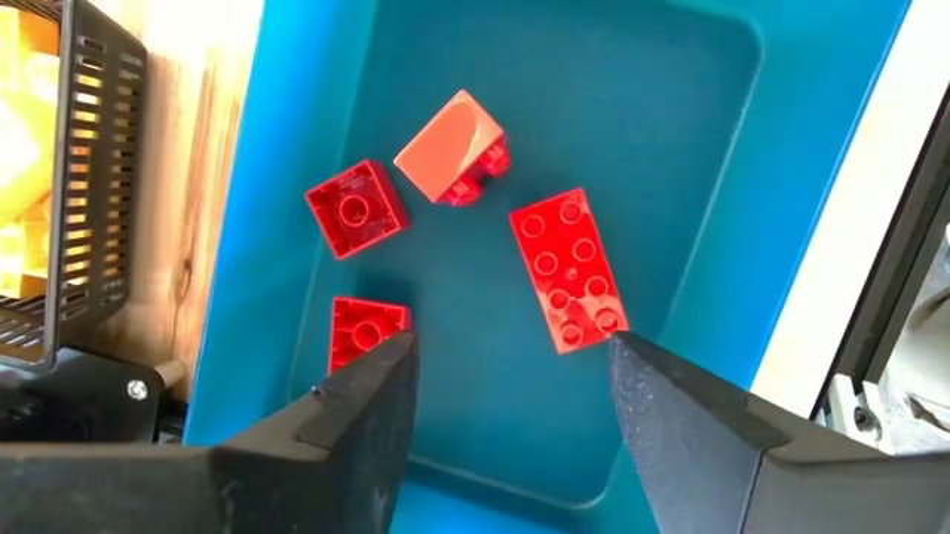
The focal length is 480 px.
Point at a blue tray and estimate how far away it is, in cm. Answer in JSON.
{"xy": [677, 106], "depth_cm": 20.6}
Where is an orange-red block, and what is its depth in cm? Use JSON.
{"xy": [456, 153], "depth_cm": 15.0}
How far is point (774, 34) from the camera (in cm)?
19.1
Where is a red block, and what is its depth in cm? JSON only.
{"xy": [552, 224], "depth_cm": 18.8}
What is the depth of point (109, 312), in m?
0.230
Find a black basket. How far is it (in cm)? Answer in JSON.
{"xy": [100, 113], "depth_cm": 19.7}
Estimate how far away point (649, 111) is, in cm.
20.7
